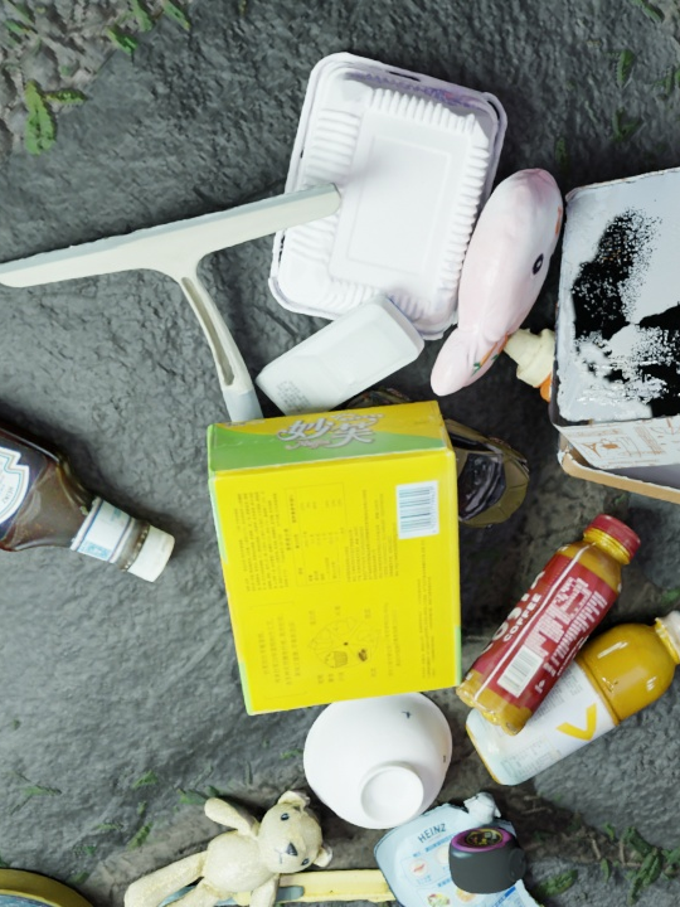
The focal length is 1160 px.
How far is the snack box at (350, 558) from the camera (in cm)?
79.4
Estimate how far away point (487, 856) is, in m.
0.874
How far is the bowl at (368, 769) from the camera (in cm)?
88.3
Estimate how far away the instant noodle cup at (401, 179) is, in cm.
76.6
